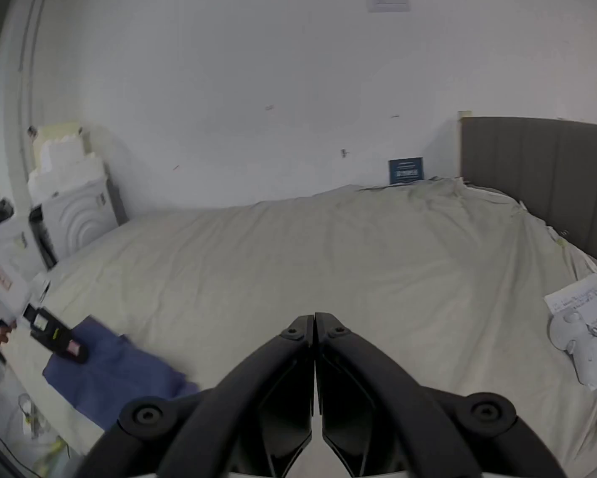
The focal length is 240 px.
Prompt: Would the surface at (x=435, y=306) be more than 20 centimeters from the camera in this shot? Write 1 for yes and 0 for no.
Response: 1

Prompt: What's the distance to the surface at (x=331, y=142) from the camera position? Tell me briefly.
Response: Depth: 109.4 centimeters.

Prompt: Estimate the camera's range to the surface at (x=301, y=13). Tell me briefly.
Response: Depth: 81.2 centimeters.

